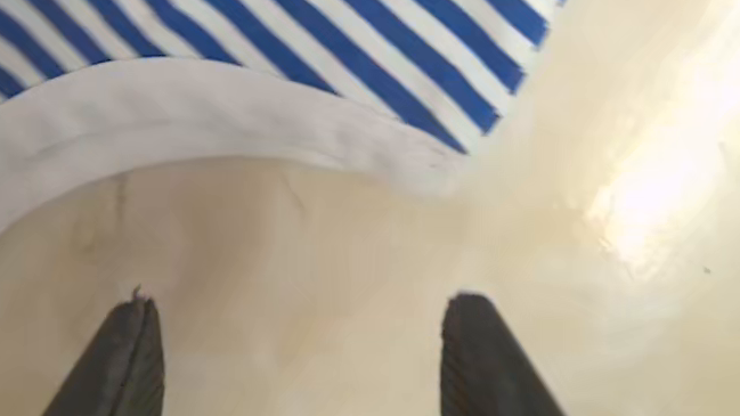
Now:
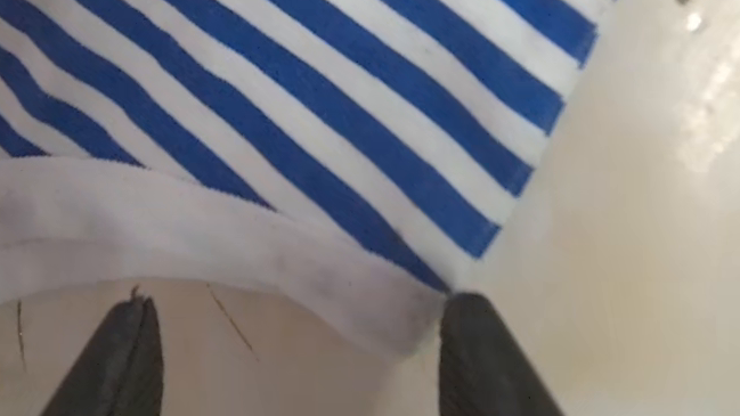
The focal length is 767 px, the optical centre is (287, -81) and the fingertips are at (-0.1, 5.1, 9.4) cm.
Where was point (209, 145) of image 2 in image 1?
[293, 47]
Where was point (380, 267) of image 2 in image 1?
[420, 138]
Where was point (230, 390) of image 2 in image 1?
[289, 249]
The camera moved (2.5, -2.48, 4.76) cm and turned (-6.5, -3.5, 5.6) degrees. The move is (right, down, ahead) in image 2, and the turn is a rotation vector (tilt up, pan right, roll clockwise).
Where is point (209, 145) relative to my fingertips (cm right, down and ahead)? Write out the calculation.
Same point in image 1: (293, 47)
Lens distortion: small
Corrected for the turn = (293, 47) rotated by (6.5, 3.5, -5.6) degrees = (348, -44)
Shift in y = -44 - 145 = -189 px
Pixels from centre = -44 - (-81) = 37 px
Depth = (focal length · move down - pixels from centre · move ahead) / shift = (767 · (-2.48) - 37 · 4.76) / (-189) = (-1902.16 - 176.12) / (-189) = -2078.28 / (-189) = 11.0 cm
Right of the camera ≈ -1.1 cm
Down from the camera ≈ 3.0 cm
From the fingertips = (right, down, depth) - fingertips = (-1.1, 3.0, 11.0) - (-0.1, 5.1, 9.4) = (-1.0, -2.1, 1.6) cm
Would the fingertips close on that exact spot? no
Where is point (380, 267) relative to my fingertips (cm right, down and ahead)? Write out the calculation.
Same point in image 1: (420, 138)
Lens distortion: small
Corrected for the turn = (420, 138) rotated by (6.5, 3.5, -5.6) degrees = (481, 33)
Shift in y = 33 - 267 = -234 px
Pixels from centre = 33 - (-81) = 114 px
Depth = (focal length · move down - pixels from centre · move ahead) / shift = (767 · (-2.48) - 114 · 4.76) / (-234) = (-1902.16 - 542.64) / (-234) = -2444.8 / (-234) = 10.4 cm
Right of the camera ≈ 1.3 cm
Down from the camera ≈ 4.4 cm
From the fingertips = (right, down, depth) - fingertips = (1.3, 4.4, 10.4) - (-0.1, 5.1, 9.4) = (1.4, -0.7, 1.0) cm
Would the fingertips close on that exact spot? maybe
